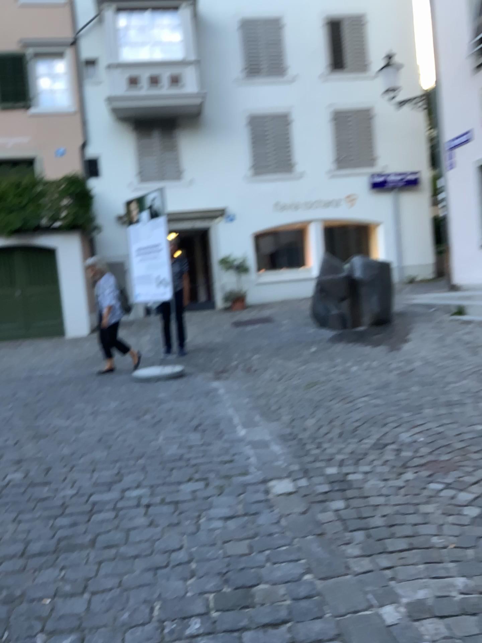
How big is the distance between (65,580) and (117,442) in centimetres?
166

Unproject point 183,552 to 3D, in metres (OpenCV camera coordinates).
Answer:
(-0.25, 1.04, 2.37)

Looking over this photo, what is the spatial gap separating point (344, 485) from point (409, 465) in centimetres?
43

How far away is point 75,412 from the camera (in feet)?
15.5

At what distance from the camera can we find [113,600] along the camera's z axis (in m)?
2.08

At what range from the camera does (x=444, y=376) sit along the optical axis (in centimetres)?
477

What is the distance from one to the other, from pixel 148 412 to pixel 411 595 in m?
3.00

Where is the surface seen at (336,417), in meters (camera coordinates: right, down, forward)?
(0.73, 0.77, 4.07)

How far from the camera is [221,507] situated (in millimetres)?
2775

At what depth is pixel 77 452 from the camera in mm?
3738

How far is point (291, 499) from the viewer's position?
2787 millimetres

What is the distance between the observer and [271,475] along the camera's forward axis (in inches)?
124

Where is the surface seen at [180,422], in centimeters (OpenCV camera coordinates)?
(-47, 85, 427)

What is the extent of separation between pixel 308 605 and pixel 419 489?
1042mm

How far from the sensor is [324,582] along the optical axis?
2068 millimetres

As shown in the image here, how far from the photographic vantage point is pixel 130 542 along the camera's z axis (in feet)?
8.18
